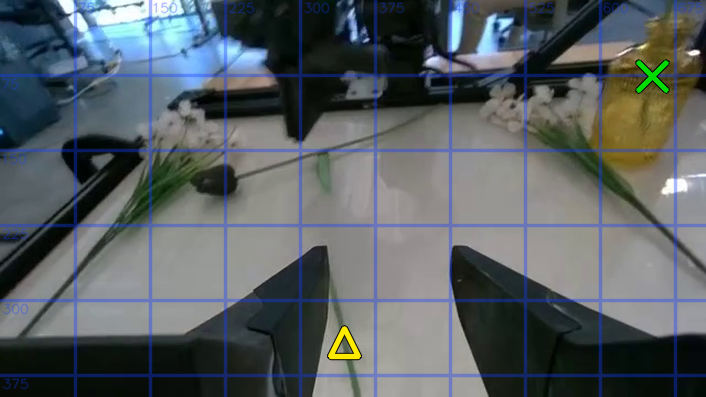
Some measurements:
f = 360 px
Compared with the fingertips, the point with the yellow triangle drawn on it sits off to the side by 2 centimeters to the left.
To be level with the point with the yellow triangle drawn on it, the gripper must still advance 12 centimeters.
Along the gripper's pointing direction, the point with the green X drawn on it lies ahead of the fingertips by 22 centimeters.
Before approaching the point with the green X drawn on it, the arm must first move 24 centimeters to the right and 5 centimeters up.
